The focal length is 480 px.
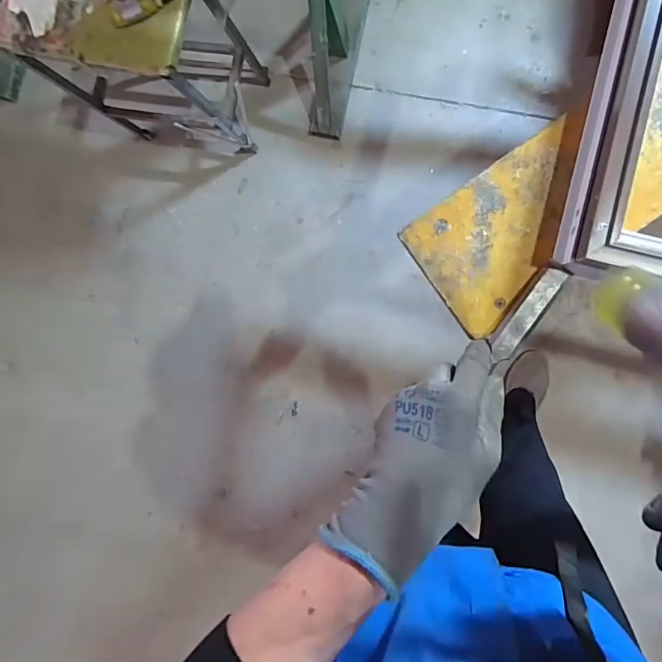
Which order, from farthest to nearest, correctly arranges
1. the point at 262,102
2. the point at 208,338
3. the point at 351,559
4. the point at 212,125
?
the point at 208,338
the point at 262,102
the point at 212,125
the point at 351,559

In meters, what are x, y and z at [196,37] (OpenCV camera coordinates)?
(-0.317, -0.698, 1.102)

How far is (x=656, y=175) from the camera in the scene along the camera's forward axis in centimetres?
35.7

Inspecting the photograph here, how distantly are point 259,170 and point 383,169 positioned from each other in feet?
1.175

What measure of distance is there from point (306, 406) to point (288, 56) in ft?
3.324

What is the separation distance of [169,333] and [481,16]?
1287 mm

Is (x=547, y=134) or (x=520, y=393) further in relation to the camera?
(x=520, y=393)

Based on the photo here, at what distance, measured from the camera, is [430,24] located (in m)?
1.238

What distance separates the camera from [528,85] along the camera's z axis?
1.229 metres

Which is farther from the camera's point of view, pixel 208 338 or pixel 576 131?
pixel 208 338

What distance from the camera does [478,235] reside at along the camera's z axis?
0.392m

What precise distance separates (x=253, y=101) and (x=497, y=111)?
2.269 feet

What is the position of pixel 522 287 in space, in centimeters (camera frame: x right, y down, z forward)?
(16.3, -3.8, 38.5)

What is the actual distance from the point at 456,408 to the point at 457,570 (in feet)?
0.758

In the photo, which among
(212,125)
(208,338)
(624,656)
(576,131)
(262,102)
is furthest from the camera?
(208,338)

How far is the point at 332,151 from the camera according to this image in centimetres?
131.6

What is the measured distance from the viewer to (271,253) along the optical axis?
1399mm

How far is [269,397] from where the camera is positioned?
1409 millimetres

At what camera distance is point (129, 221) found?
142.4 cm

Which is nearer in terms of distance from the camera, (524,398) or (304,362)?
(524,398)

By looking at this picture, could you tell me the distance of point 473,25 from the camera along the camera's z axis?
4.004 ft

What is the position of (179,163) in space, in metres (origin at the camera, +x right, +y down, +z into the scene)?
(-0.428, -0.488, 1.389)

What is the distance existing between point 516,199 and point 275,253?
3.509 feet
